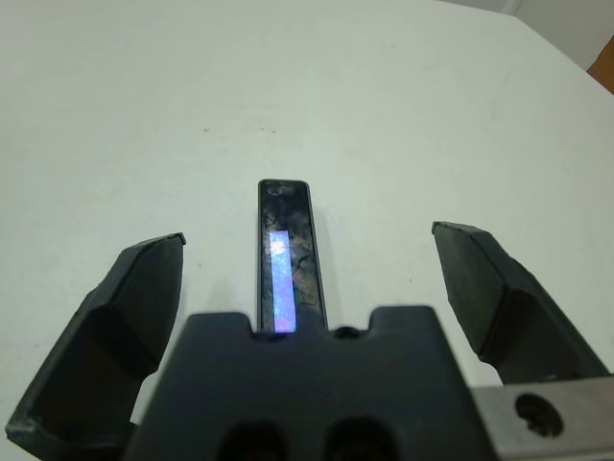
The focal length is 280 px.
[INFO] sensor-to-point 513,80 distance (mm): 325
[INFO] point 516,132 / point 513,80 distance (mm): 122
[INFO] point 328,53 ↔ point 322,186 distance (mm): 192
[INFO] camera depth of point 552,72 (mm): 363
